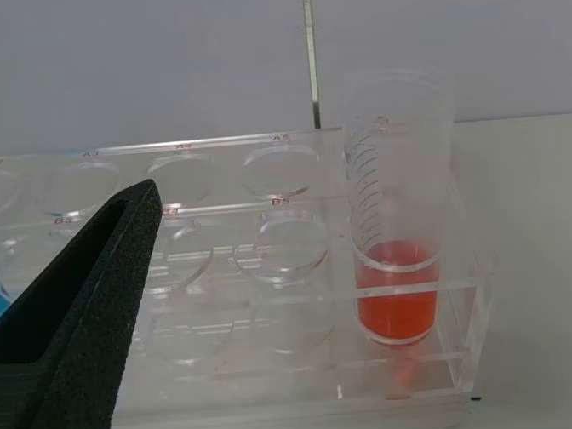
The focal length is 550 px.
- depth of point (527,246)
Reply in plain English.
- From the lens, point (527,246) is about 10.6 inches away.
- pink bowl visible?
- no
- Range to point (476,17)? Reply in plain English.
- Point (476,17) lies at roughly 11.5 inches from the camera.
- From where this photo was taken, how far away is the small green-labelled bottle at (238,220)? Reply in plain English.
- I don't see the small green-labelled bottle anywhere in the frame.
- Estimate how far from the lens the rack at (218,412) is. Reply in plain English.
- The depth of the rack at (218,412) is 8.8 inches.
